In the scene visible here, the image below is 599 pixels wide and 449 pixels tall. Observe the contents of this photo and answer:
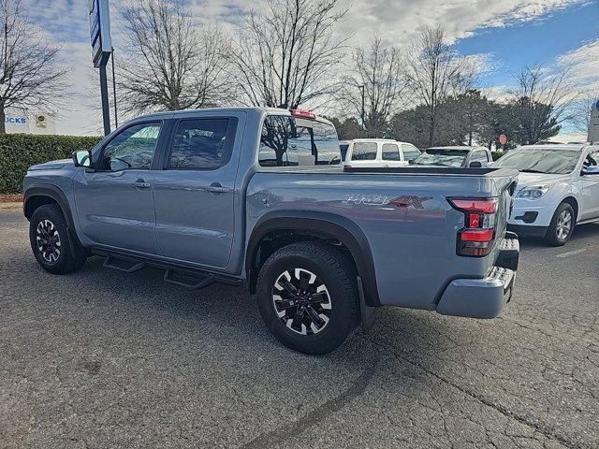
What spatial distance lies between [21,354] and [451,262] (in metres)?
3.15

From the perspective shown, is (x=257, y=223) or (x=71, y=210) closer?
(x=257, y=223)

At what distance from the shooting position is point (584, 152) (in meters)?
7.23

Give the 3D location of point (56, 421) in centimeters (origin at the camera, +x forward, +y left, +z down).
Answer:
(230, 139, 112)

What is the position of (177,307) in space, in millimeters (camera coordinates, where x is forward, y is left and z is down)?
(3961, 1202, 815)

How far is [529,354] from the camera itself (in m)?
3.13

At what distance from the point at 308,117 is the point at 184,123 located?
125cm

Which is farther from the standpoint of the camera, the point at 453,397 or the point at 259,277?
the point at 259,277

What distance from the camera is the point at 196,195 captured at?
3.54 meters

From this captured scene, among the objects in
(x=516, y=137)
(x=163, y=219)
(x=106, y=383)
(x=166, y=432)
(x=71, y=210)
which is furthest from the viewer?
(x=516, y=137)

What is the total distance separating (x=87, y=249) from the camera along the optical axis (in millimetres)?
4734

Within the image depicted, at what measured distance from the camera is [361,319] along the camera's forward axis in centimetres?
291

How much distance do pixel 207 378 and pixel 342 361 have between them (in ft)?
3.23

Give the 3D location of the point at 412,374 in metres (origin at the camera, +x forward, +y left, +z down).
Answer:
(2.86, -0.80, 1.07)

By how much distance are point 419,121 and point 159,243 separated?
24.4 metres

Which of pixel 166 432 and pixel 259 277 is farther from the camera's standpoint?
pixel 259 277

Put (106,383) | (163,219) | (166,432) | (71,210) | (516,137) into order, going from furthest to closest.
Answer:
(516,137), (71,210), (163,219), (106,383), (166,432)

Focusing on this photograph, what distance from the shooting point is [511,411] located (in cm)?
245

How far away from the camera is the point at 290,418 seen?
2.37m

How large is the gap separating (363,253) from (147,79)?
17217 millimetres

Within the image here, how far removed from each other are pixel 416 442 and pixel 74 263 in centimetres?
428

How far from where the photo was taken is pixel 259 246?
332 centimetres

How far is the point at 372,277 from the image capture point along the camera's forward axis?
9.10 feet
